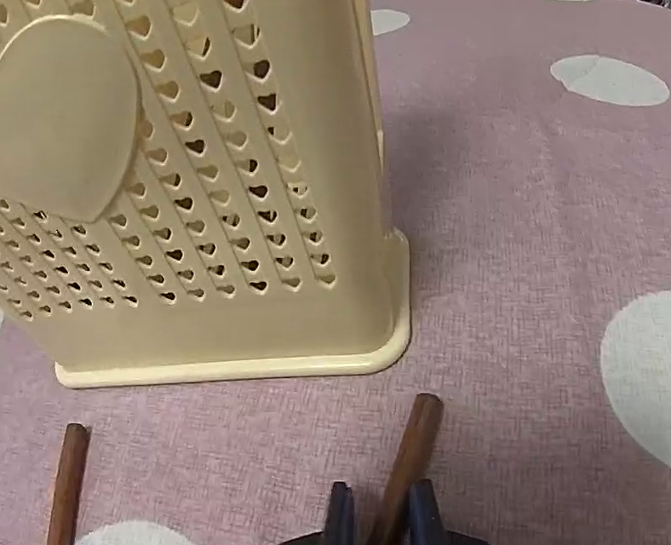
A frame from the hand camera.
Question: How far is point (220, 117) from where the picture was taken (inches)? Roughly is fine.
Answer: Point (220, 117) sits about 4 inches away.

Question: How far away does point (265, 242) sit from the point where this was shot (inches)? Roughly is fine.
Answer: I'd say 5 inches.

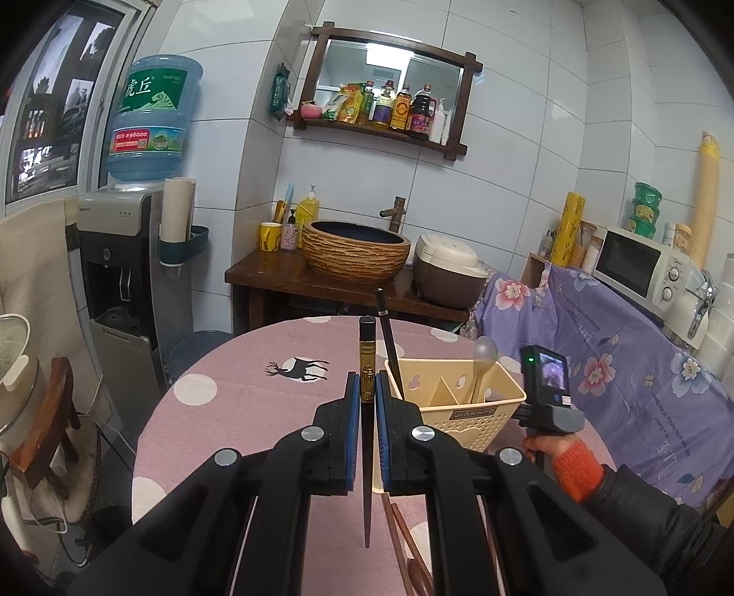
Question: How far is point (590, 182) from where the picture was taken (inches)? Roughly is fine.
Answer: Point (590, 182) sits about 39 inches away.

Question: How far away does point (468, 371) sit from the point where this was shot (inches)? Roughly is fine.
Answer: I'd say 12 inches.

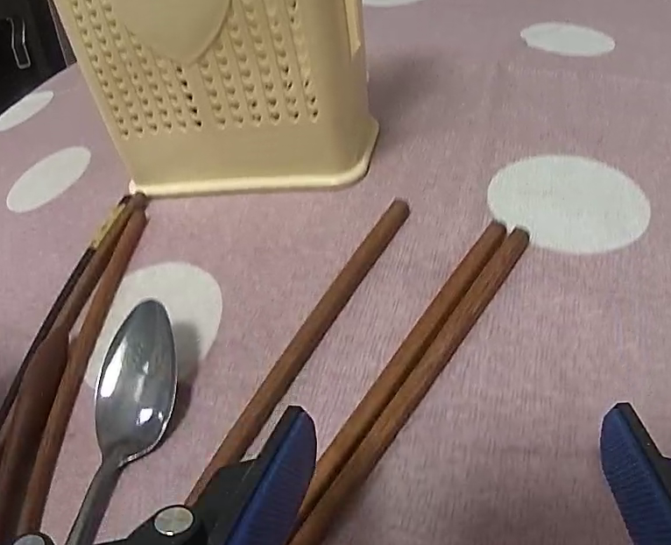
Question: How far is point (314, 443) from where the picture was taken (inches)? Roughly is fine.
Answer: Point (314, 443) sits about 5 inches away.

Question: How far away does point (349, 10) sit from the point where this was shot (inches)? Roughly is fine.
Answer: I'd say 9 inches.

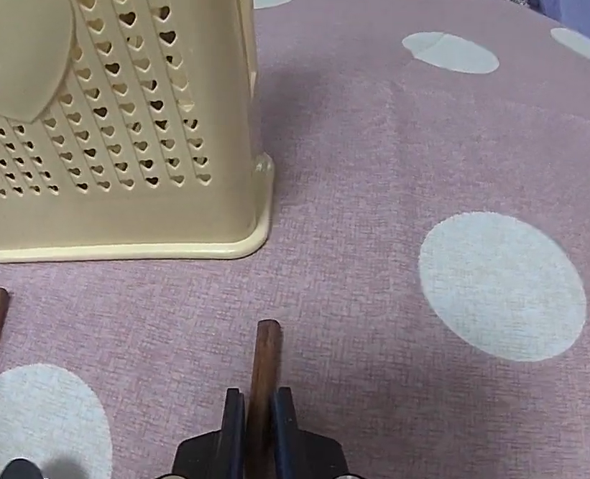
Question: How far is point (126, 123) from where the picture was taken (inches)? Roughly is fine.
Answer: Point (126, 123) sits about 5 inches away.

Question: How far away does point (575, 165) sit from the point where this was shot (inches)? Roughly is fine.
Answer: I'd say 8 inches.

